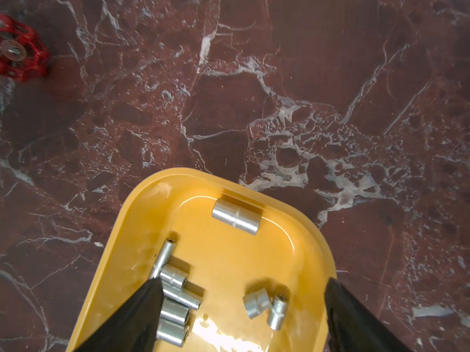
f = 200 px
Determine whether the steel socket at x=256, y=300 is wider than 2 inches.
no

